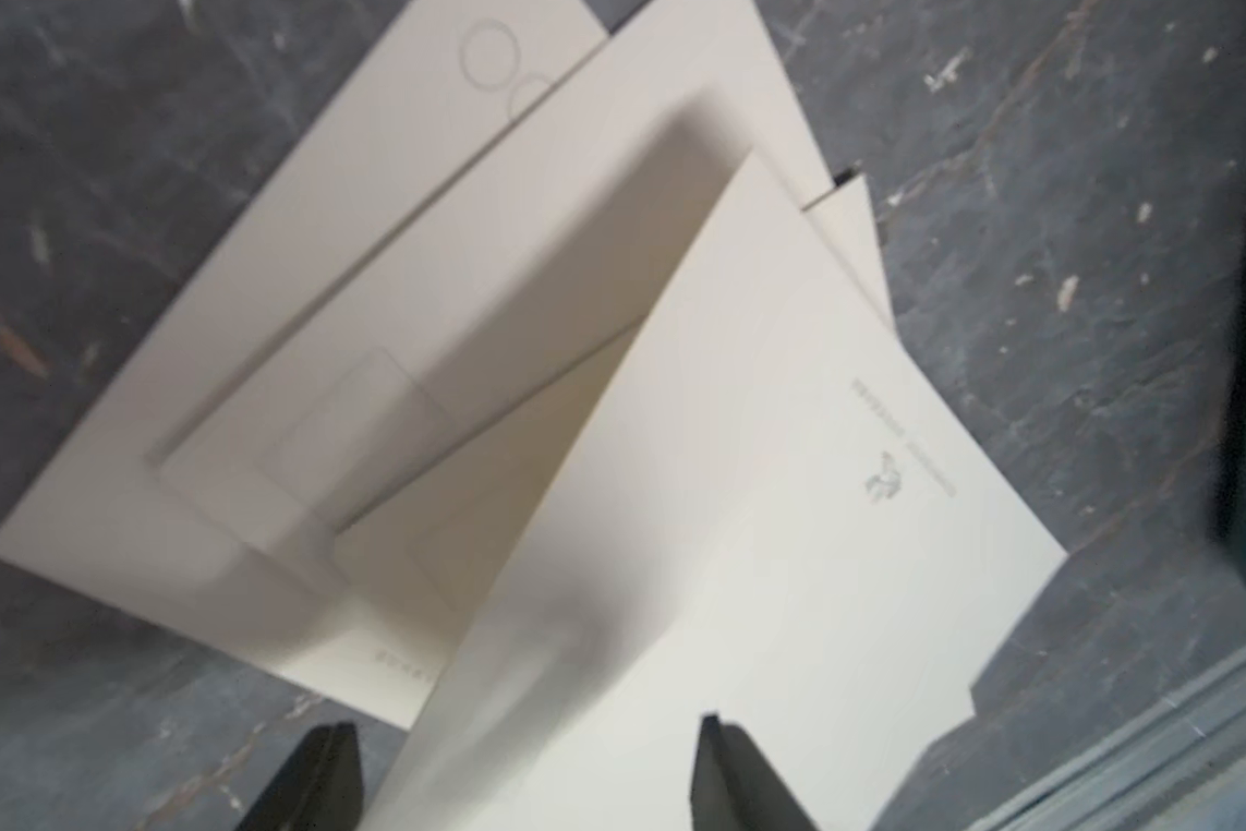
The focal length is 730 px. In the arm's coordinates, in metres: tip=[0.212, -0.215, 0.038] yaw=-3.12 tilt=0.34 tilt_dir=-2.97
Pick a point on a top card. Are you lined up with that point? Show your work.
Top card: at (741, 516)
Where the gripper would land: (498, 710)
Error right in the image ≈ 0.042 m
Error up in the image ≈ 0.017 m
Image right, in the arm's axes = (cos(yaw), sin(yaw)) = (cos(-3.12), sin(-3.12)) = (-1.000, -0.022)
Image up, in the arm's axes = (-sin(yaw), cos(yaw)) = (0.022, -1.000)
Move = error right × image right + error up × image up = 0.042 × (-1.000, -0.022) + 0.017 × (0.022, -1.000) = (-0.042, -0.018) m
Goal = tip + move = (0.212, -0.215) + (-0.042, -0.018) = (0.170, -0.233) m
Length of the move = √((-0.042)² + (-0.018)²) = 0.046 m
Lined up (within 0.02 m)? 0.046 ≥ 0.02, so no
